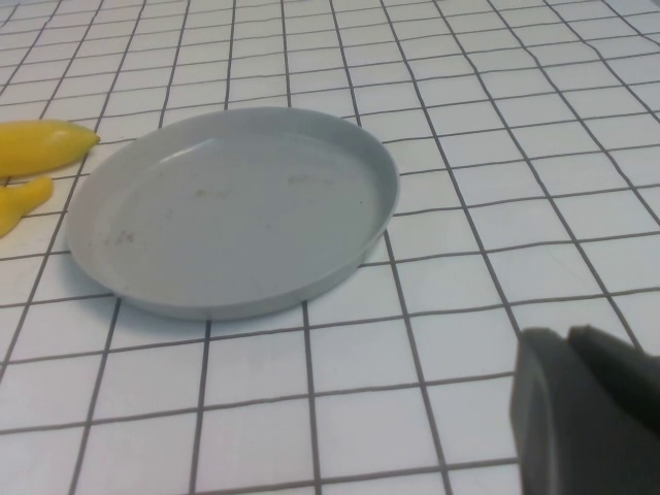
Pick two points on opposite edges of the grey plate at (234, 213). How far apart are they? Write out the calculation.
Actual size ≈ 18.3 cm
Edges: (67, 236), (397, 192)
Size in pixels = √((397 - 67)² + (236 - 192)²) = 333 px
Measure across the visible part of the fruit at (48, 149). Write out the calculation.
Actual size ≈ 3.3 cm
Edges: (47, 119), (50, 169)
Size in pixels = √((50 - 47)² + (169 - 119)²) = 50 px
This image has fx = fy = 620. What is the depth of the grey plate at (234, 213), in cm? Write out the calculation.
Distance = focal length · actual size / size in pixels = 620 · 18.3 / 333 = 34.1 cm
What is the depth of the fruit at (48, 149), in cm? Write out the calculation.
Distance = focal length · actual size / size in pixels = 620 · 3.3 / 50 = 40.9 cm
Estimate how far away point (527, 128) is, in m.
0.42
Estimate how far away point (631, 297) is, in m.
0.30
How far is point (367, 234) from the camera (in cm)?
34.3
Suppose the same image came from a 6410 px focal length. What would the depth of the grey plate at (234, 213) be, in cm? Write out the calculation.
Distance = focal length · actual size / size in pixels = 6410 · 18.3 / 333 = 352.3 cm
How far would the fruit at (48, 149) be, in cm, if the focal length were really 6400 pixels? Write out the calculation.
Distance = focal length · actual size / size in pixels = 6400 · 3.3 / 50 = 422.4 cm
